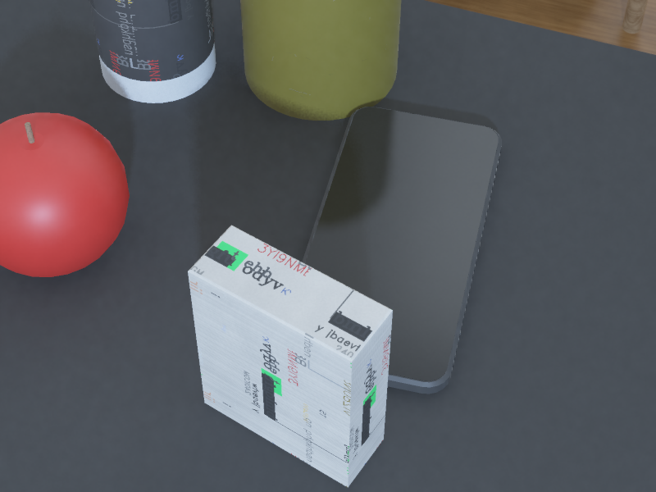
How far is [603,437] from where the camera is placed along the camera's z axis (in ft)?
1.759

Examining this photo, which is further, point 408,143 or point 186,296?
point 408,143

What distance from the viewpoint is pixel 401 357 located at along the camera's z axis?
55.1cm

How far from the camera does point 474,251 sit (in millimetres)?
588

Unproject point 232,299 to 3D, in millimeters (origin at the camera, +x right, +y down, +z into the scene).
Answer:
(-35, 19, 471)

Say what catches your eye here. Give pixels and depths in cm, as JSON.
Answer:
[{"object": "box", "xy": [291, 353], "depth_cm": 47.2}]

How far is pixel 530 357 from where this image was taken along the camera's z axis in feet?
1.841

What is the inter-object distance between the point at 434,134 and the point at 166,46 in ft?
0.452

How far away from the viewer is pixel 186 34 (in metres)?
0.633

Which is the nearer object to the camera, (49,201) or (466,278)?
(49,201)

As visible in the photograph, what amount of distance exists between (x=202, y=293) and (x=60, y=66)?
0.244m

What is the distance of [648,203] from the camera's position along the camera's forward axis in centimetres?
61.8

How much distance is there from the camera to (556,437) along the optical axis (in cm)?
53.6

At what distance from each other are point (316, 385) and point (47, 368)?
0.141m

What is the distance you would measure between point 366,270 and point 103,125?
0.163 meters

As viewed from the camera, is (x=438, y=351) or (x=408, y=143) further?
(x=408, y=143)

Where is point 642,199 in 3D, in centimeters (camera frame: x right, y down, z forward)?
(15.0, -2.2, 61.9)

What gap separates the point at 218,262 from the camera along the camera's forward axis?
47.8 centimetres
